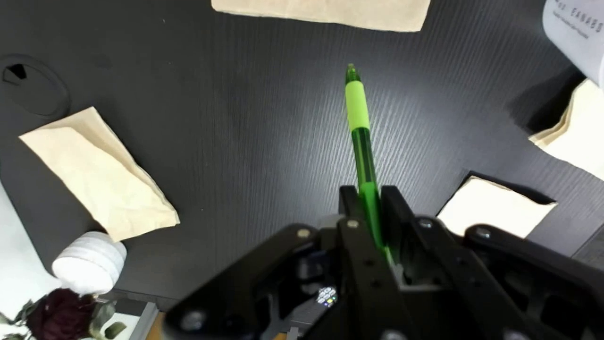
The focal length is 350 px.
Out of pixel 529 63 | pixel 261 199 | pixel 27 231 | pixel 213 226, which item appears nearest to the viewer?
pixel 529 63

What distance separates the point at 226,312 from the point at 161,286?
0.526m

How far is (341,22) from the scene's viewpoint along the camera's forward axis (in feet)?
0.895

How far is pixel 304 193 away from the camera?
1.285 feet

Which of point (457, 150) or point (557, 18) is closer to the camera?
point (557, 18)

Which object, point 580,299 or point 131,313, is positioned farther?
point 131,313

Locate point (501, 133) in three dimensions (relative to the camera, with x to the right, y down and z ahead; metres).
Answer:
(0.181, -0.035, 0.320)

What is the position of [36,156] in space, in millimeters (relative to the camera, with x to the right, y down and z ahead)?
(-311, -18, 402)

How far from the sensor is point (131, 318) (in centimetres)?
237.3

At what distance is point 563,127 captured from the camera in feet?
0.971

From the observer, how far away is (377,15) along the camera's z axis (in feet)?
0.870

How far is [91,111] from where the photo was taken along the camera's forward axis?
350 millimetres

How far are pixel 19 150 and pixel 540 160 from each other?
1.840ft

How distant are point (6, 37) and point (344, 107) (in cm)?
31.3

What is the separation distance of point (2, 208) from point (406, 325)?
561 mm

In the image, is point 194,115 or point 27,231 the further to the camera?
point 27,231

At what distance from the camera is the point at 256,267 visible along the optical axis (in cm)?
10.2

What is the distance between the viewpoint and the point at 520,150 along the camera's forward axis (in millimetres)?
328

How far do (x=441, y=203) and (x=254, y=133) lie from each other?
215mm

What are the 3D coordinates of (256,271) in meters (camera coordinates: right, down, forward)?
(-0.014, 0.029, 0.100)

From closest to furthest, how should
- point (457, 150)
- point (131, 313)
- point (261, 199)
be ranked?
1. point (457, 150)
2. point (261, 199)
3. point (131, 313)

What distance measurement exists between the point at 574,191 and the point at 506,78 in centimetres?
15.8

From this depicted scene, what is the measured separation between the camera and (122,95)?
1.108 feet
